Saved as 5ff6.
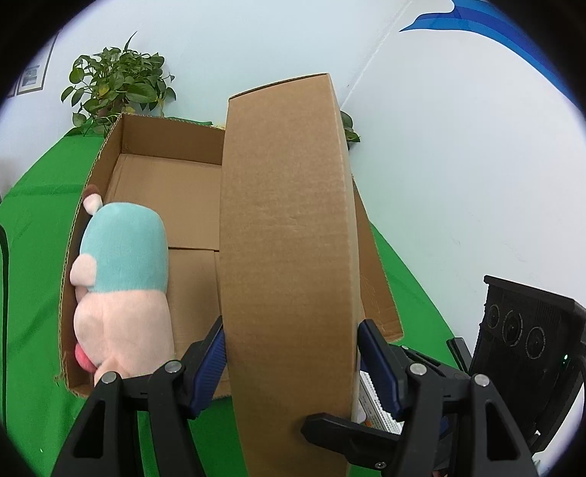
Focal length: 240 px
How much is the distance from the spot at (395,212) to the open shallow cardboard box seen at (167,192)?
Around 0.820m.

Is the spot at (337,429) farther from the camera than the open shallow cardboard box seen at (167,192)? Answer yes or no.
no

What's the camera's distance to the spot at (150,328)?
The depth is 0.155m.

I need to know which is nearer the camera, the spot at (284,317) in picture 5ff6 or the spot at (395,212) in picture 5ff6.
Looks like the spot at (284,317) in picture 5ff6.

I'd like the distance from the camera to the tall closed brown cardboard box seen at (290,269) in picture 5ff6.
Looks like 0.100m.

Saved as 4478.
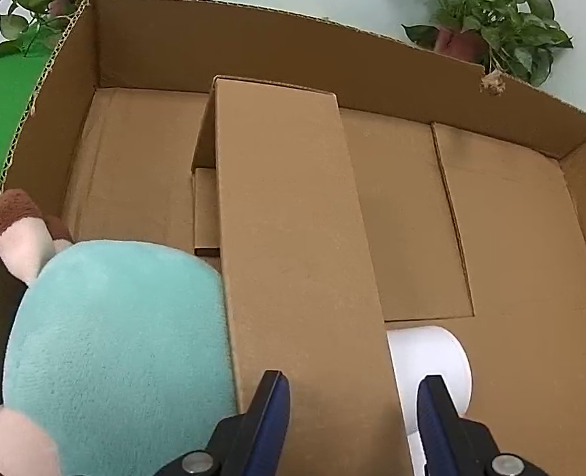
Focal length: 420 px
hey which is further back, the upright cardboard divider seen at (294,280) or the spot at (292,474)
That's the upright cardboard divider seen at (294,280).

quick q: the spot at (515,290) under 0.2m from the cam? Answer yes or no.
no

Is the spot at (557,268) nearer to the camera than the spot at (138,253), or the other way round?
Looks like the spot at (138,253).

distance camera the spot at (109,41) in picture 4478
The spot at (109,41) in picture 4478 sits about 0.267m away.

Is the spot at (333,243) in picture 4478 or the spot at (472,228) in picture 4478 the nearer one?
The spot at (333,243) in picture 4478, I think.

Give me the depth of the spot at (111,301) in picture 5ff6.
Looks like 0.137m.

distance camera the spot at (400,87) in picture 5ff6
About 0.873m from the camera.

